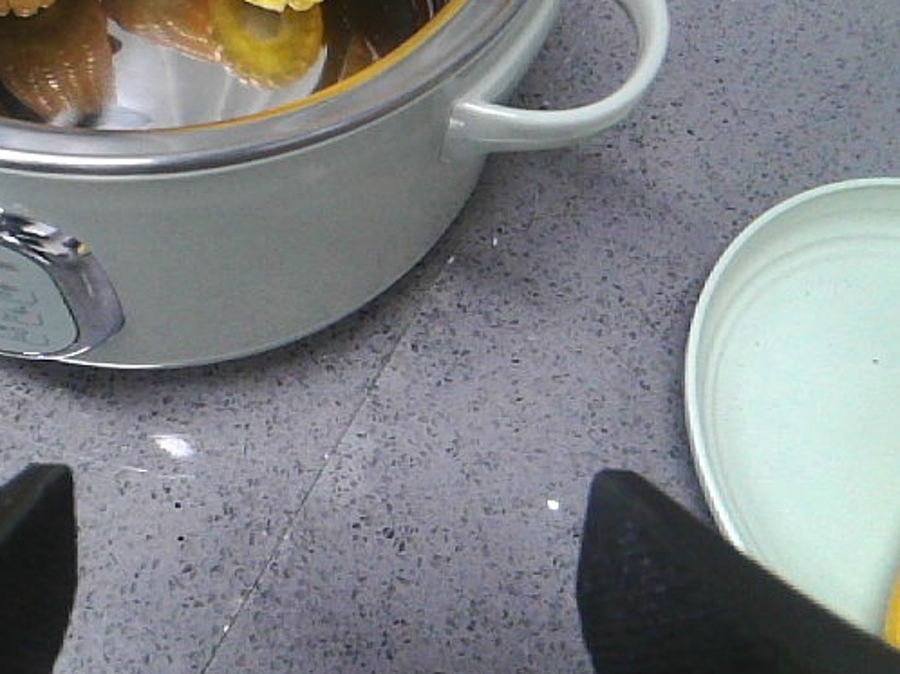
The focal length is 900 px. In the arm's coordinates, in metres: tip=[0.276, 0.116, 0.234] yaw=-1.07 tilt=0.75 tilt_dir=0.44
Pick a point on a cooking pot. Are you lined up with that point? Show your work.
Cooking pot: at (131, 230)
Where the gripper would land if lowered vertically: (293, 610)
Offset right in the image ≈ -0.043 m
Offset up in the image ≈ 0.077 m
Image right, in the arm's axes = (cos(yaw), sin(yaw)) = (cos(-1.07), sin(-1.07)) = (0.480, -0.877)
Image up, in the arm's axes = (-sin(yaw), cos(yaw)) = (0.877, 0.480)
Move = offset right × image right + offset up × image up = -0.043 × (0.480, -0.877) + 0.077 × (0.877, 0.480) = (0.047, 0.075) m
Target = tip + move = (0.276, 0.116) + (0.047, 0.075) = (0.323, 0.191) m
Distance to move = √(0.047² + 0.075²) = 0.089 m
Lined up (within 0.02 m)? 0.089 ≥ 0.02, so no
